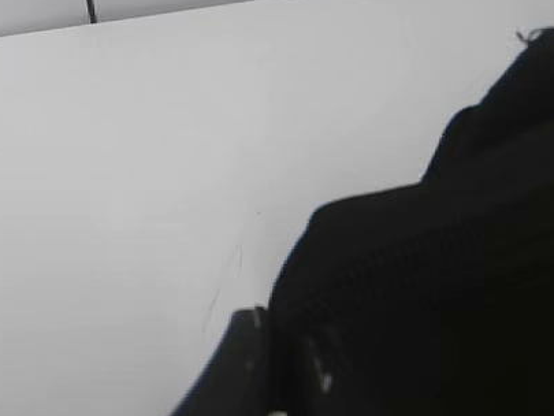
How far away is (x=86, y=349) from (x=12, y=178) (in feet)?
0.396

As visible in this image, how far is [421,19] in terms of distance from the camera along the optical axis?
49.0 cm

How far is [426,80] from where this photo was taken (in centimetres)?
45.0

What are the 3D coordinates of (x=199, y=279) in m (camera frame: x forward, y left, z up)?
(0.353, 0.041, -0.038)

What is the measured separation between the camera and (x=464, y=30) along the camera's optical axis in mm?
483

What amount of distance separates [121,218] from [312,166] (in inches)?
4.55

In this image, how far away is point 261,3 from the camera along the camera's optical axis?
0.503m

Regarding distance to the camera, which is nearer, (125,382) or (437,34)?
(125,382)

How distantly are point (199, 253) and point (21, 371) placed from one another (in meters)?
0.103

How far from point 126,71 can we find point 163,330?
195 mm

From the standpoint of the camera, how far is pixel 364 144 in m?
0.413

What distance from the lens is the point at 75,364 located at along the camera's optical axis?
12.86 inches

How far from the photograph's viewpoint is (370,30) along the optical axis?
482mm

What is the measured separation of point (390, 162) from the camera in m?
0.404

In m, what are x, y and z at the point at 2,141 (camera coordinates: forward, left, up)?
(0.405, 0.166, 0.040)

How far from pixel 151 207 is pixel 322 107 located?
131 millimetres

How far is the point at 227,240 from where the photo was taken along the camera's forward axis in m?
0.366

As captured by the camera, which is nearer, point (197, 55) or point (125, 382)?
point (125, 382)

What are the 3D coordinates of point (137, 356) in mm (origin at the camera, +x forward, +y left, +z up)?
(330, 68, -72)

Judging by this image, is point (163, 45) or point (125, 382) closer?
point (125, 382)

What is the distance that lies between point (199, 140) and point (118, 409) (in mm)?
168
